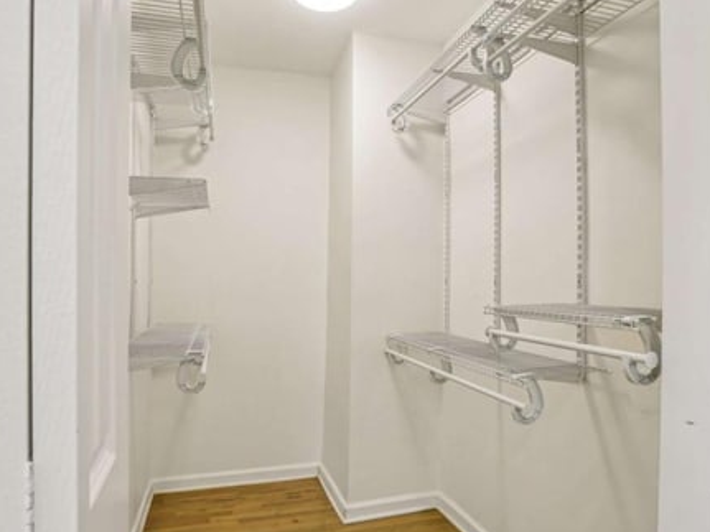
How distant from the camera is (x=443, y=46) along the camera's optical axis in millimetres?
2572

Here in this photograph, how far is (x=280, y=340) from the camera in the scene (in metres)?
2.88

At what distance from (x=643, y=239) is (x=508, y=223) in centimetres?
67

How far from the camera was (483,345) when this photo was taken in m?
2.01

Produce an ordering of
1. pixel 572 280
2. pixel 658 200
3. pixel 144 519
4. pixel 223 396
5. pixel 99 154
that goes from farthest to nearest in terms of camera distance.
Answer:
pixel 223 396, pixel 144 519, pixel 572 280, pixel 658 200, pixel 99 154

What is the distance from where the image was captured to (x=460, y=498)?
89.4 inches

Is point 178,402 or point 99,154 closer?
point 99,154

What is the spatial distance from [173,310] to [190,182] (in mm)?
1508

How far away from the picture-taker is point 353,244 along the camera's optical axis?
242 centimetres

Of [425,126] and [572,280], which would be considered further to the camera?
[425,126]

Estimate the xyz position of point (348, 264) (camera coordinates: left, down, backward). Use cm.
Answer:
(3, -1, -247)

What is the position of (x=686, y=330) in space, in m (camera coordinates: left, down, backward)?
(-0.62, 0.12, -0.85)

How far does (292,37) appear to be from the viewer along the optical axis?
98.7 inches

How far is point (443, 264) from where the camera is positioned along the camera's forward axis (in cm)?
252

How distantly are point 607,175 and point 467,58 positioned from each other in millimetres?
746

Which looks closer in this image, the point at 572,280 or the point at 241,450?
the point at 572,280

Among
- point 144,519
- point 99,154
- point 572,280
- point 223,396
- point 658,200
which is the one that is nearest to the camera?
point 99,154

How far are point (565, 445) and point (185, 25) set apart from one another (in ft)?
6.34

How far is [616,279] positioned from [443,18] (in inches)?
62.5

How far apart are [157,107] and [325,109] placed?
99 centimetres

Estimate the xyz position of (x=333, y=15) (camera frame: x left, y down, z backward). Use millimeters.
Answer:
(98, -1206, -2300)

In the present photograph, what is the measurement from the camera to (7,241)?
0.47m

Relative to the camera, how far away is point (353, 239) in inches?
95.2
